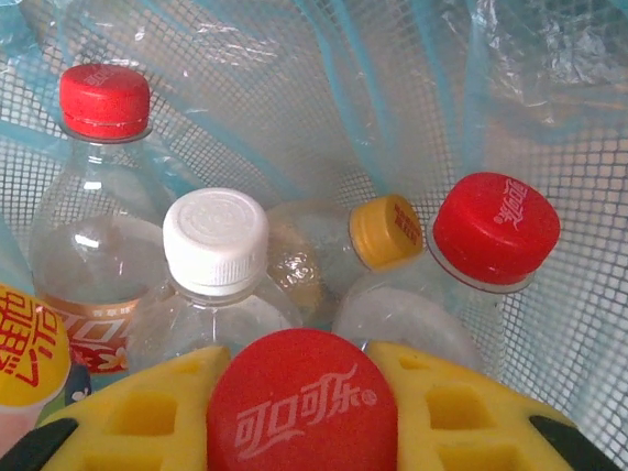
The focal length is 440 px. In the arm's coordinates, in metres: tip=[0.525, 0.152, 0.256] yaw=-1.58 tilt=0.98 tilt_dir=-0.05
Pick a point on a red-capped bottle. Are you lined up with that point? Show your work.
Red-capped bottle: pixel (299, 411)
Spot straight below the gripper: (297, 371)
Offset right in the image: about -0.002 m
Offset up in the image: about -0.010 m
Image right, in the arm's axes = (cos(yaw), sin(yaw)) = (cos(-1.58), sin(-1.58)) = (-0.009, -1.000)
Image up, in the arm's axes = (-sin(yaw), cos(yaw)) = (1.000, -0.009)
Move = offset right * image right + offset up * image up = -0.002 * (-0.009, -1.000) + (-0.010) * (1.000, -0.009) = (-0.010, 0.002) m
Goal = tip + move = (0.525, 0.152) + (-0.010, 0.002) = (0.515, 0.154) m
Distance to move = sqrt((-0.010)^2 + 0.002^2) = 0.010 m
Lined up (within 0.02 m)? 0.010 < 0.02, so yes
